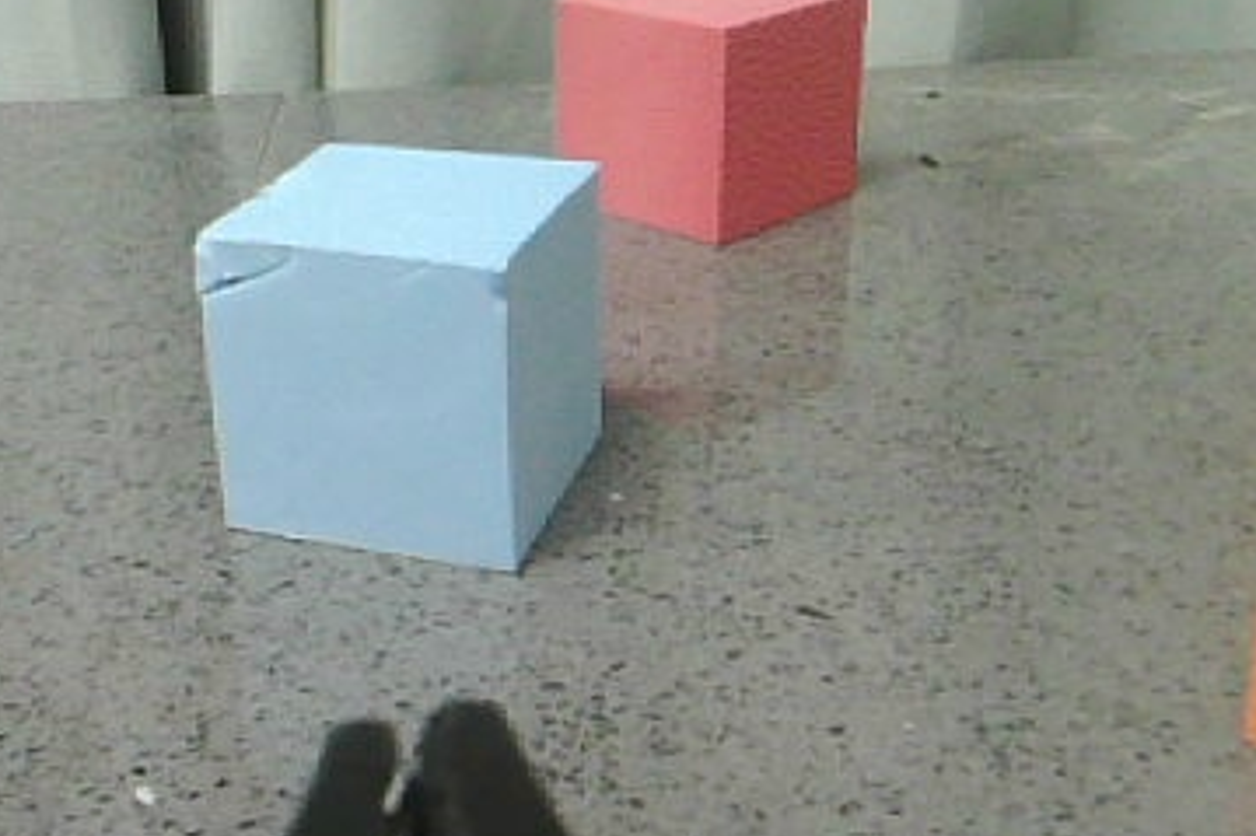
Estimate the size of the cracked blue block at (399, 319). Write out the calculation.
True size ≈ 8.2 cm
Edge pixels: (385, 550), (410, 148)
Size in the image = √((410 − 385)² + (550 − 148)²) = 403 px
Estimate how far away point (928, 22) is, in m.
0.61
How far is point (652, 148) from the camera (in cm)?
47.0
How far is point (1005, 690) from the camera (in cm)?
27.4
